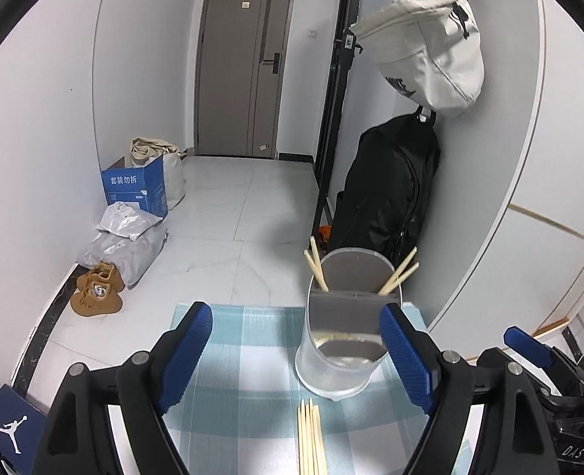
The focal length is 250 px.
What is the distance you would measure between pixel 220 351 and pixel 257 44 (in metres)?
2.47

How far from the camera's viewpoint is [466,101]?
0.942ft

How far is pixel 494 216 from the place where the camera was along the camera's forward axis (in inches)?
11.93

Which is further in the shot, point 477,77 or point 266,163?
point 266,163

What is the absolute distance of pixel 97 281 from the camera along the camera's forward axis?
767 millimetres

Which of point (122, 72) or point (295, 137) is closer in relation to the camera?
point (122, 72)

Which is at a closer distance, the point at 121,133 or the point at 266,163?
the point at 121,133

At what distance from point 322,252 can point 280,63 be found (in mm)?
1870

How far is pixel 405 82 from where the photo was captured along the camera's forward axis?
1.108ft

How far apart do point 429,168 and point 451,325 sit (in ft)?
1.17

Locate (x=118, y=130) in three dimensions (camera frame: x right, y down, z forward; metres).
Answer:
(-1.007, -0.626, 1.082)

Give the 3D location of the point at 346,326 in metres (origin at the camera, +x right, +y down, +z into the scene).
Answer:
(0.067, 0.110, 0.290)

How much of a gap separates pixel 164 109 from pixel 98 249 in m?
1.32

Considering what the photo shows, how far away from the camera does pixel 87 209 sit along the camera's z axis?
910mm

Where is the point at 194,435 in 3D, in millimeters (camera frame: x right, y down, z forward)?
(-123, 247, 221)

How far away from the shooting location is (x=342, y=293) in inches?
10.65

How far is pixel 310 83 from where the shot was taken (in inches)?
80.93

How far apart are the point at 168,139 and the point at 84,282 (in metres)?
1.51

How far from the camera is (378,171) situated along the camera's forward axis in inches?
18.90

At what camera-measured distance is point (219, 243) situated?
4.078ft

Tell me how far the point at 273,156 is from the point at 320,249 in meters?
1.59

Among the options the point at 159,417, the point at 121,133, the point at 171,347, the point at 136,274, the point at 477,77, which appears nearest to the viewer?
the point at 159,417

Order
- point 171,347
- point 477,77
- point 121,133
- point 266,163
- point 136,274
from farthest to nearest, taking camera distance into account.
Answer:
point 266,163, point 121,133, point 136,274, point 477,77, point 171,347
